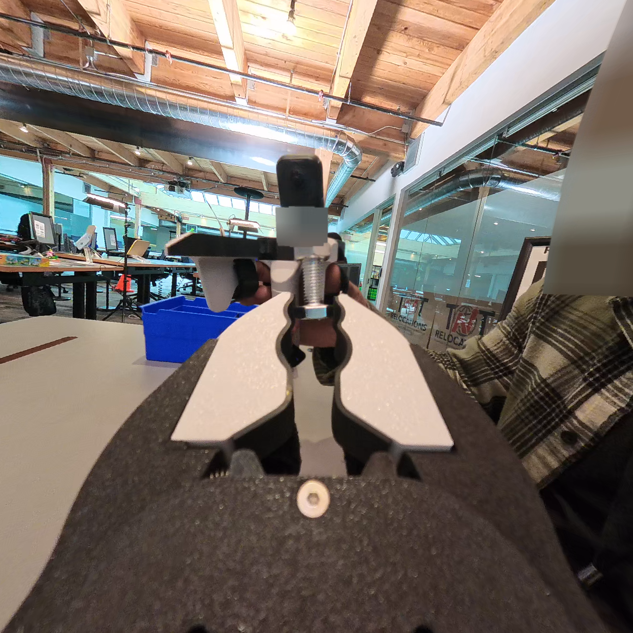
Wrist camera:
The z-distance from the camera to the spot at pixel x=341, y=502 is 0.05 m.
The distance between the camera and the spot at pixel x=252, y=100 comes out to 3.69 m.
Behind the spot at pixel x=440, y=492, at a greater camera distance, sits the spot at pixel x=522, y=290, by 0.66 m.
